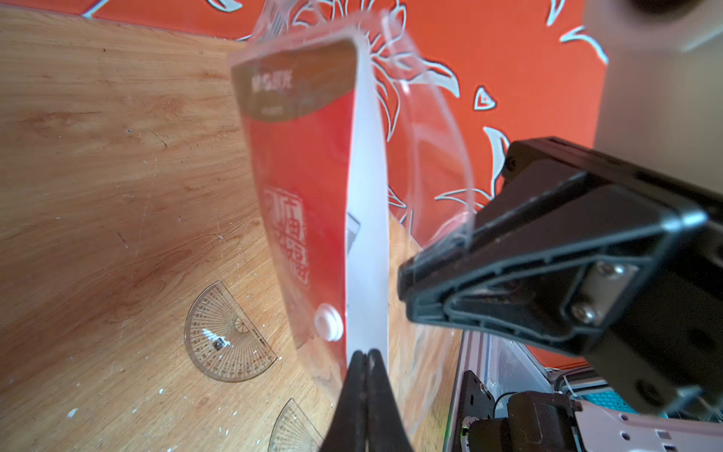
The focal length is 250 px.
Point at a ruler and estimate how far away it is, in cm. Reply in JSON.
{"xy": [229, 350], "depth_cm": 24.4}
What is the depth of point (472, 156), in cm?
50.5
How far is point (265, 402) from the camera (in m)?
0.240
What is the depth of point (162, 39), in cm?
39.8
